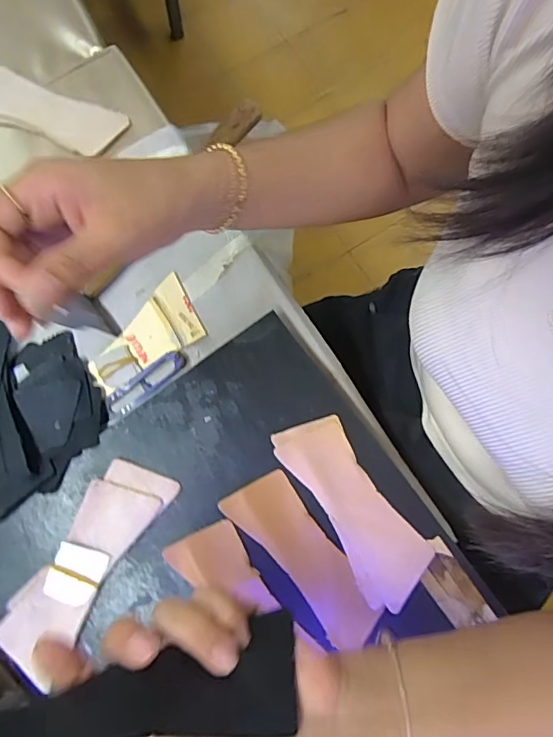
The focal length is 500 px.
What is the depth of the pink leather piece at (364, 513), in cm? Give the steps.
Opposite edges: (286, 430), (399, 611)
Actual size ≈ 16.7 cm
Size in the image = √((399 - 286)² + (611 - 430)²) = 213 px
Depth = focal length · actual size / size in the image = 500 · 16.7 / 213 = 39.2 cm
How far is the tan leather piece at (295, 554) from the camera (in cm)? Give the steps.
Opposite edges: (246, 486), (364, 644)
Actual size ≈ 15.2 cm
Size in the image = √((364 - 246)² + (644 - 486)²) = 197 px
Depth = focal length · actual size / size in the image = 500 · 15.2 / 197 = 38.6 cm
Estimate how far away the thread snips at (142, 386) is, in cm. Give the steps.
Opposite edges: (108, 412), (186, 355)
Actual size ≈ 8.1 cm
Size in the image = √((186 - 108)² + (412 - 355)²) = 97 px
Depth = focal length · actual size / size in the image = 500 · 8.1 / 97 = 41.8 cm
